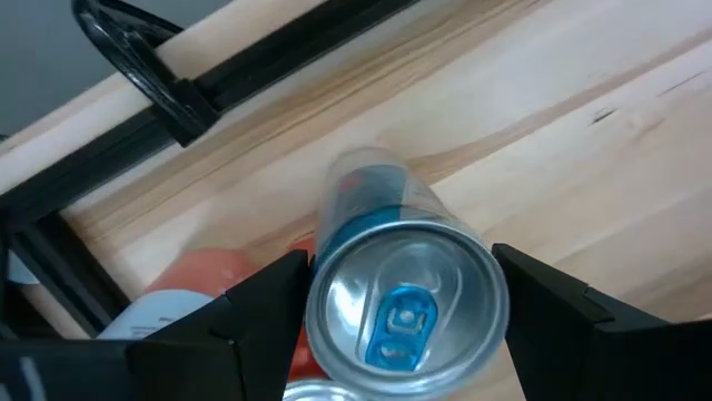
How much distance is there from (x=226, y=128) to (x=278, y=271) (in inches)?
5.58

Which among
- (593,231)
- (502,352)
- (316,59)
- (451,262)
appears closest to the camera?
(451,262)

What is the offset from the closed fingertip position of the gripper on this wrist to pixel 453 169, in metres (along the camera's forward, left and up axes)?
(0.108, -0.047, 0.039)

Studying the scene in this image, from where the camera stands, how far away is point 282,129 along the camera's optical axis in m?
0.20

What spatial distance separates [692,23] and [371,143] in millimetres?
192

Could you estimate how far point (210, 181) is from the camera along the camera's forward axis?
0.694 feet

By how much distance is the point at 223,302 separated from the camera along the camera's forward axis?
0.07 metres

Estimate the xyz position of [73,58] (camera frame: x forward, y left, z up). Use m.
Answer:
(0.191, 0.152, 0.078)

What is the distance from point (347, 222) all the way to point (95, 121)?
0.17m

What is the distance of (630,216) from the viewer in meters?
0.23

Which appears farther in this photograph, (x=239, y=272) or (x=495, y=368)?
(x=495, y=368)

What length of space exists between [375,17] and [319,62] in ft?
0.13

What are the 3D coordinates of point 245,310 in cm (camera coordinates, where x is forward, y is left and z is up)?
(6.7, 2.1, -2.0)

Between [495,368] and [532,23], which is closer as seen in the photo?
[532,23]

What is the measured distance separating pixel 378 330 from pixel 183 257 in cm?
16.4

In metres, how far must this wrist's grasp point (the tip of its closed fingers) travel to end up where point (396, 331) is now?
0.02

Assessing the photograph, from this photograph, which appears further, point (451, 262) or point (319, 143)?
point (319, 143)

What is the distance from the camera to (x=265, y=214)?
21.9 centimetres

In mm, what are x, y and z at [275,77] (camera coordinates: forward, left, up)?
(181, 42, 63)

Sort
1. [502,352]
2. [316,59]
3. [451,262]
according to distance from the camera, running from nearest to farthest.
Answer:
[451,262] < [316,59] < [502,352]

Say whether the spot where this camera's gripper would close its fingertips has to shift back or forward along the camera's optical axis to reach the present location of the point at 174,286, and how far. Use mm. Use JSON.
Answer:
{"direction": "forward", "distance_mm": 59}

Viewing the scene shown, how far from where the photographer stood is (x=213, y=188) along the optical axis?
0.699 ft

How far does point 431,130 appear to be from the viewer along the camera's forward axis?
8.27 inches

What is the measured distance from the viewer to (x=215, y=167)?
0.688 feet

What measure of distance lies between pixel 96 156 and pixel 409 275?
0.18 metres

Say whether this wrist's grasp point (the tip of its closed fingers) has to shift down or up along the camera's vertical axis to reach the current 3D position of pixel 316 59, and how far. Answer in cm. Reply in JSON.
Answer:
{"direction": "up", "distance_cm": 9.3}

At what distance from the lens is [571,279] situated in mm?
80
